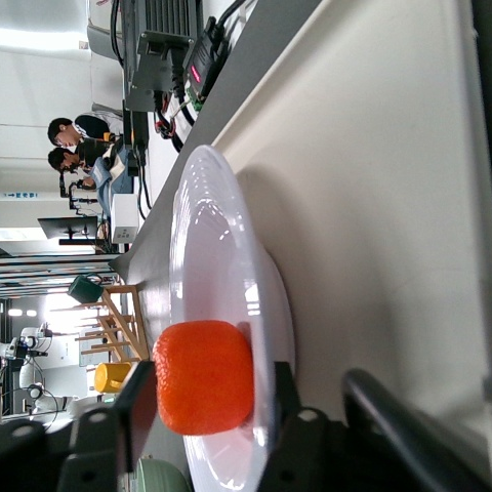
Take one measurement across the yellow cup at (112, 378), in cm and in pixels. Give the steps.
Physical size ~ 6.3 cm
Edges: (112, 363), (112, 392)
Apparent size = 392 - 363 = 29 px
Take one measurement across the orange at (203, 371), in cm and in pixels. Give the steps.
Physical size ~ 6.3 cm
Edges: (198, 321), (210, 432)
Apparent size = sqrt((210 - 198)**2 + (432 - 321)**2) = 112 px
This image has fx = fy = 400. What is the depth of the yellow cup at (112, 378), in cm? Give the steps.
Depth = focal length * physical size / apparent size = 400 * 6.3 / 29 = 86.9 cm
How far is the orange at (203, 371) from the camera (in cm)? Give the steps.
Depth = focal length * physical size / apparent size = 400 * 6.3 / 112 = 22.5 cm
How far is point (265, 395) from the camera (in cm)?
14.1
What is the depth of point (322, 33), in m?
0.157
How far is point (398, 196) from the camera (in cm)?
12.5
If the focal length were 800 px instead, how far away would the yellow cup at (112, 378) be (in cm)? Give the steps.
Depth = focal length * physical size / apparent size = 800 * 6.3 / 29 = 173.8 cm
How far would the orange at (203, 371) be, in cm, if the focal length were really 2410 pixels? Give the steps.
Depth = focal length * physical size / apparent size = 2410 * 6.3 / 112 = 135.6 cm
